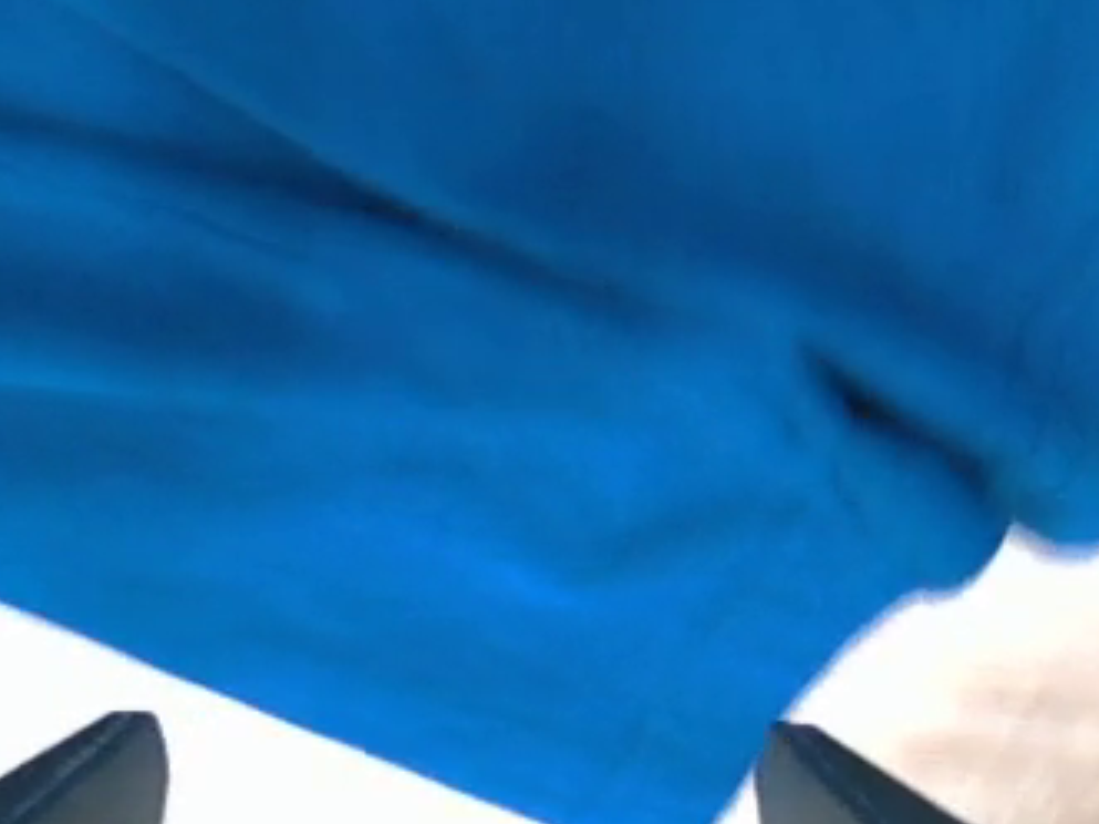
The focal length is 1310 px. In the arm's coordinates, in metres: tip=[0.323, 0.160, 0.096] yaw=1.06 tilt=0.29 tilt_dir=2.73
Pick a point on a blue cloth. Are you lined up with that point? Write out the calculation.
Blue cloth: at (453, 264)
Spot straight below the gripper: (475, 416)
Gap right in the picture ≈ -0.003 m
Gap up in the picture ≈ 0.027 m
Picture right, in the arm's axes = (cos(yaw), sin(yaw)) = (cos(1.06), sin(1.06)) = (0.489, 0.872)
Picture up, in the arm's axes = (-sin(yaw), cos(yaw)) = (-0.872, 0.489)
Move = gap right × picture right + gap up × picture up = -0.003 × (0.489, 0.872) + 0.027 × (-0.872, 0.489) = (-0.025, 0.011) m
Goal = tip + move = (0.323, 0.160) + (-0.025, 0.011) = (0.298, 0.171) m
Distance to move = √((-0.025)² + 0.011²) = 0.027 m
Lined up (within 0.02 m)? 0.027 ≥ 0.02, so no
